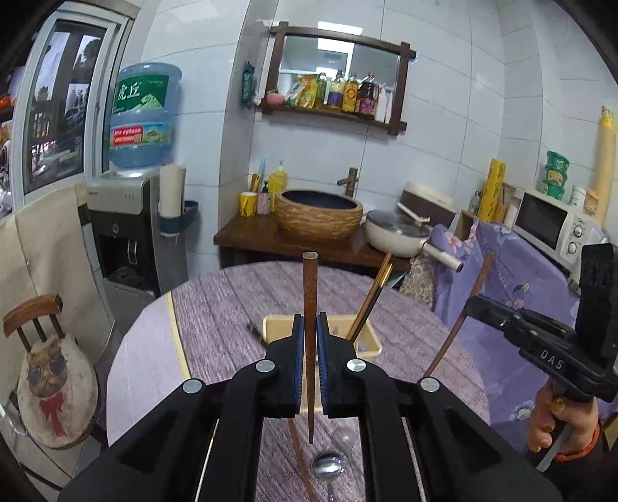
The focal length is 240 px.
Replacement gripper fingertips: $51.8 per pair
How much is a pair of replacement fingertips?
$51.8 per pair

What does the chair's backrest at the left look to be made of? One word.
Wood

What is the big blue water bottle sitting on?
It's sitting on top of the water dispenser.

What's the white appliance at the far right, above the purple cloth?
It's a microwave oven.

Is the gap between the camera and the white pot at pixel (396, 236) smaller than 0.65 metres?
no

